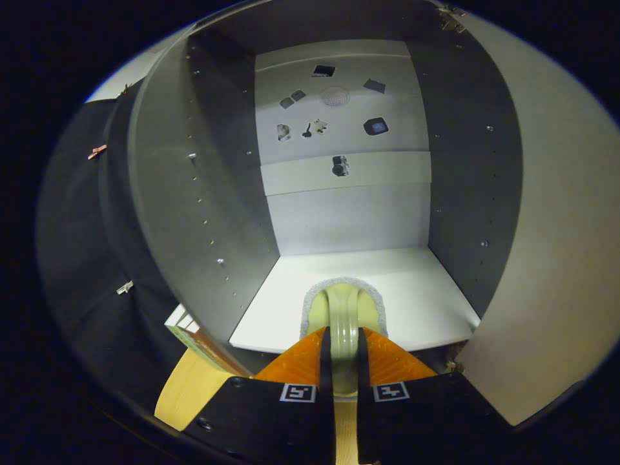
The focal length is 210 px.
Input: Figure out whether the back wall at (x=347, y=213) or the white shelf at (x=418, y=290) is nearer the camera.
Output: The white shelf.
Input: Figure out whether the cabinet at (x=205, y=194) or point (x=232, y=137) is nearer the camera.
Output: The cabinet at (x=205, y=194).
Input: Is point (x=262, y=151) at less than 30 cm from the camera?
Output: No.
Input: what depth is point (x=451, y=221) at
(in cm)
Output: Roughly 28.9 cm.
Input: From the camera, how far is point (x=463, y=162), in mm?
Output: Roughly 220 mm.
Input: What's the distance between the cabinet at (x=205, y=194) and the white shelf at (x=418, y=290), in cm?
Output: Roughly 33.8 cm.
